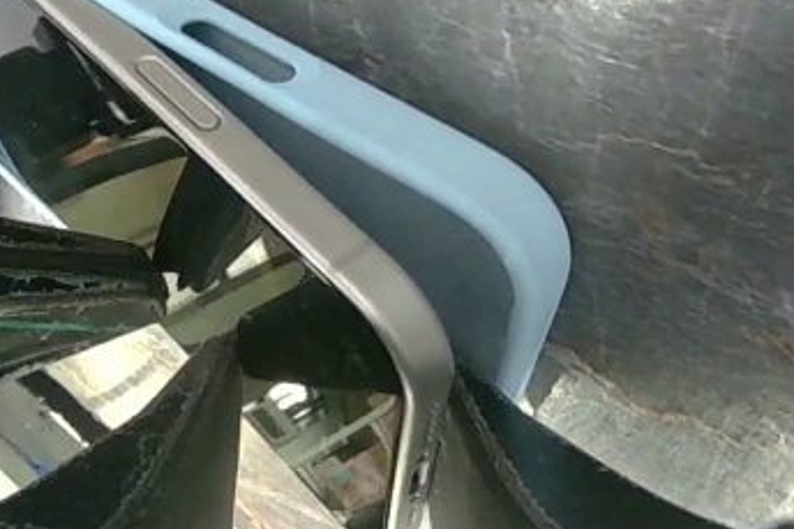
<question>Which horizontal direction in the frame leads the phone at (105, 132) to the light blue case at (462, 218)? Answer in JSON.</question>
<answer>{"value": "right"}</answer>
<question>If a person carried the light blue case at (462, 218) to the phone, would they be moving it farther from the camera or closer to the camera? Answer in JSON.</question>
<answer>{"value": "farther"}</answer>
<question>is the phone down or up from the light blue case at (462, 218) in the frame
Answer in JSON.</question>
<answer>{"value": "up"}</answer>
